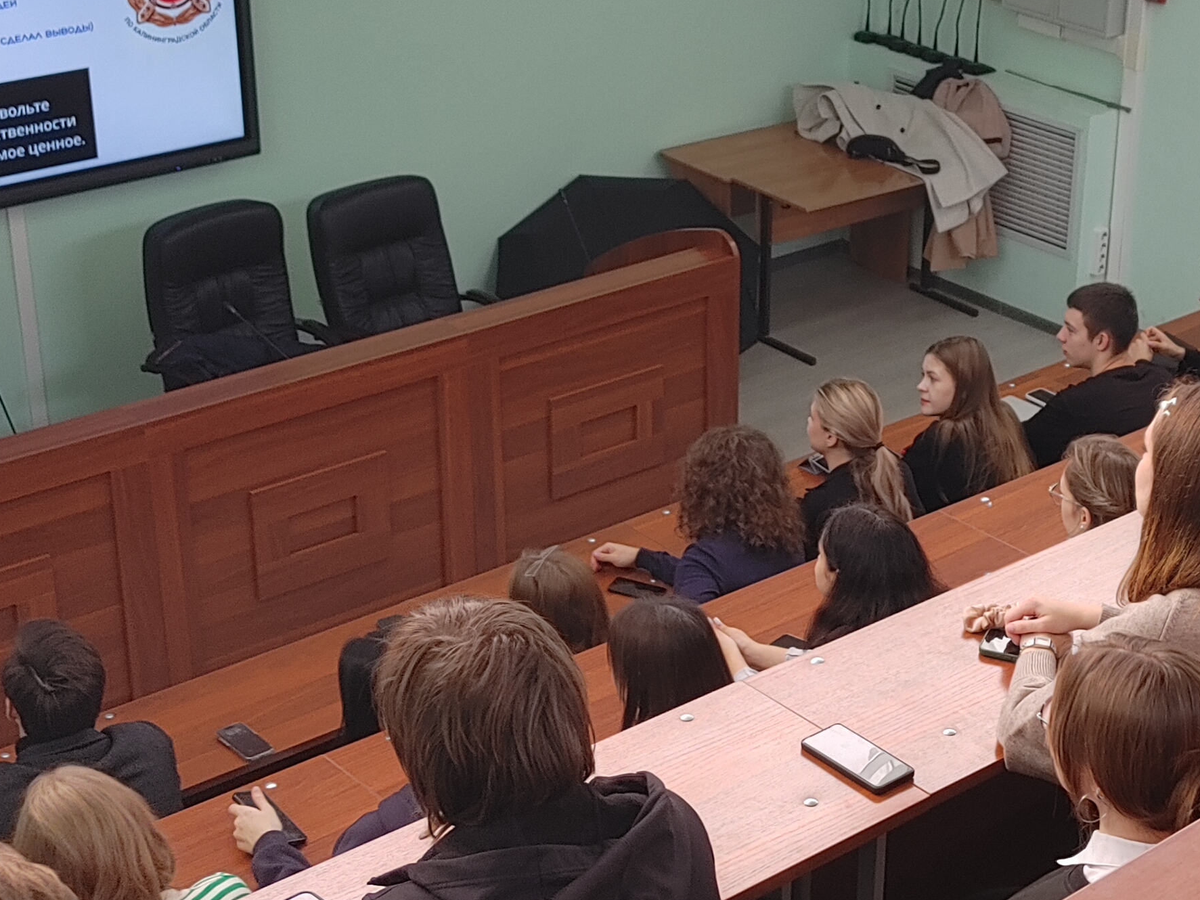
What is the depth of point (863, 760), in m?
3.222
